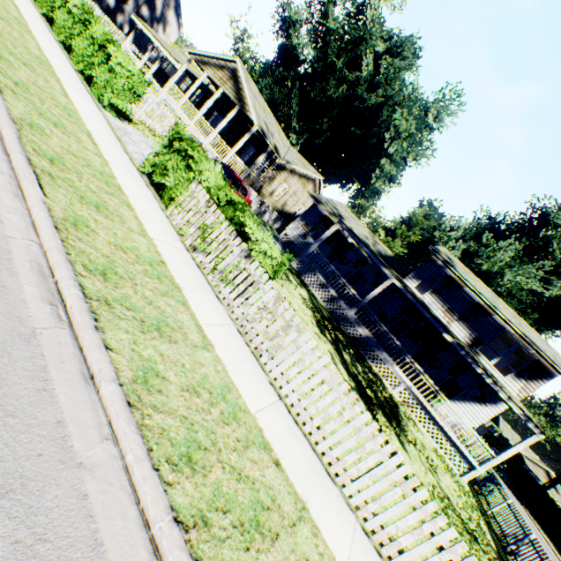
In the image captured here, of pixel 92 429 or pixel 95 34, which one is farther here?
pixel 95 34

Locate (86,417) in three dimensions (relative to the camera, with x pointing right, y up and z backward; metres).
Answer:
(-1.80, -1.27, -2.61)

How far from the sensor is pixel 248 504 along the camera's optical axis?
319 cm

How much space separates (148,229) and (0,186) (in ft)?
8.01

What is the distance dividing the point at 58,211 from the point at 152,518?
4.10 meters

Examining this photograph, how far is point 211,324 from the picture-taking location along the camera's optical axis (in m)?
5.33

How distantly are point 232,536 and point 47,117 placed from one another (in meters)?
8.00

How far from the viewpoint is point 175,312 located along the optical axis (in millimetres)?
4668

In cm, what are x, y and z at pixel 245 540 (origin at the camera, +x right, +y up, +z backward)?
(-36, -265, -287)

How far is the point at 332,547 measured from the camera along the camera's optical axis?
3768mm

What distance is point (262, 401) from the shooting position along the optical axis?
487 cm

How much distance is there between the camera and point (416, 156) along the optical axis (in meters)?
48.5

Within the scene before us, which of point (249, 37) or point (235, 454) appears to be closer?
point (235, 454)

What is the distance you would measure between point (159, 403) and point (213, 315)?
8.28ft

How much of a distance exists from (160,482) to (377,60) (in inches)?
2343

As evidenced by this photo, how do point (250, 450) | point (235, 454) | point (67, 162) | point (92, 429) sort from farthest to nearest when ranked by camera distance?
1. point (67, 162)
2. point (250, 450)
3. point (235, 454)
4. point (92, 429)

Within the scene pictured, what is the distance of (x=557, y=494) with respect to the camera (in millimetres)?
56542

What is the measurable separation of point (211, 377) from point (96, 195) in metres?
4.01

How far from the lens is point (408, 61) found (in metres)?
47.2

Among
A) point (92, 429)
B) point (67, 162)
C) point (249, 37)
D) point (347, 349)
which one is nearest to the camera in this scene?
point (92, 429)

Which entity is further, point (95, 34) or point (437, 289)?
point (437, 289)

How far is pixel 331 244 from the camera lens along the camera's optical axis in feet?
78.8

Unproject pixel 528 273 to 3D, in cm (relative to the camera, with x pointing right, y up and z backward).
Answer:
(2601, 78, -2967)
